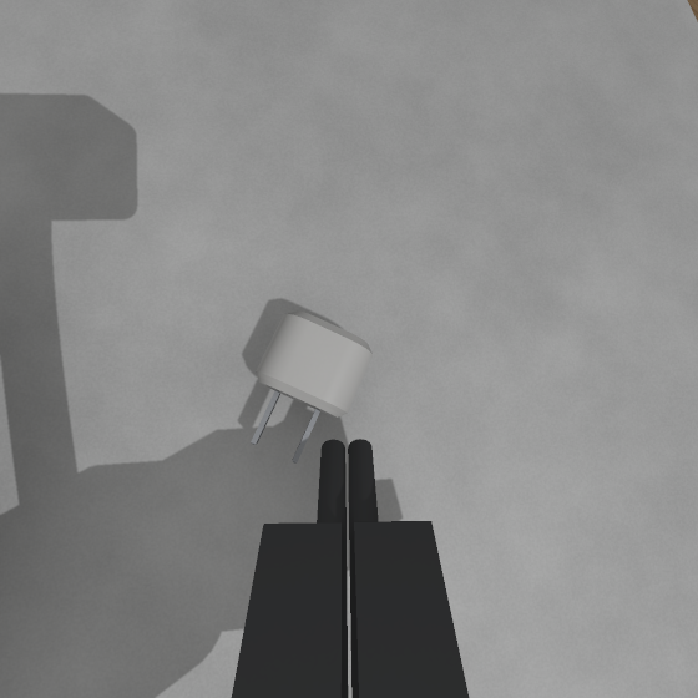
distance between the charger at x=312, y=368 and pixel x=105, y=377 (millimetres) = 65
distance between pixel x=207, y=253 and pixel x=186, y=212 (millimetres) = 16
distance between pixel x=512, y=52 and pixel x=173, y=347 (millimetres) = 163
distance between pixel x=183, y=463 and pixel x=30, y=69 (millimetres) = 139
